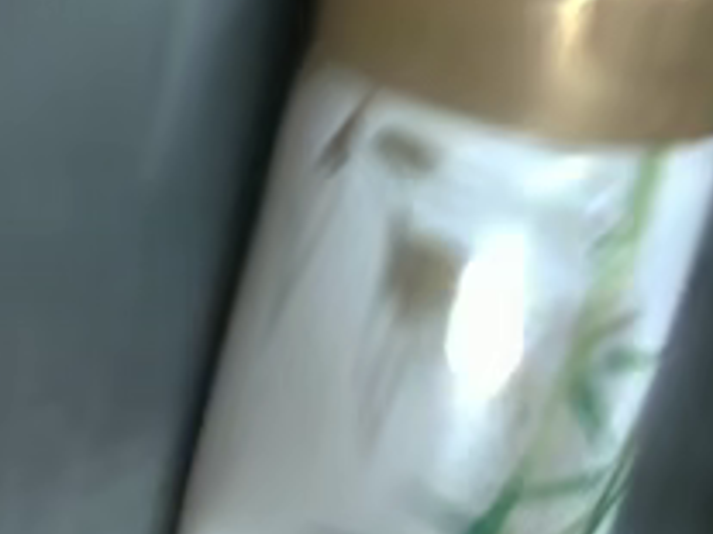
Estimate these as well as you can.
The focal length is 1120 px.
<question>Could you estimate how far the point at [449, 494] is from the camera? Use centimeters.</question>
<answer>Around 14.3 cm</answer>
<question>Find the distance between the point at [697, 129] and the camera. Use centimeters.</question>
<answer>Around 13.1 cm</answer>
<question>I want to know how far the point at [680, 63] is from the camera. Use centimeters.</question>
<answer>Around 12.6 cm</answer>
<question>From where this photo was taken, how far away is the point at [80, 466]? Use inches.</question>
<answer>Around 7.0 in</answer>
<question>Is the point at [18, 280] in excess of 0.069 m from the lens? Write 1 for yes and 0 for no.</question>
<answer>1</answer>
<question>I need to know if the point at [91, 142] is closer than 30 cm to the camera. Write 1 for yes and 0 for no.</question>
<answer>1</answer>
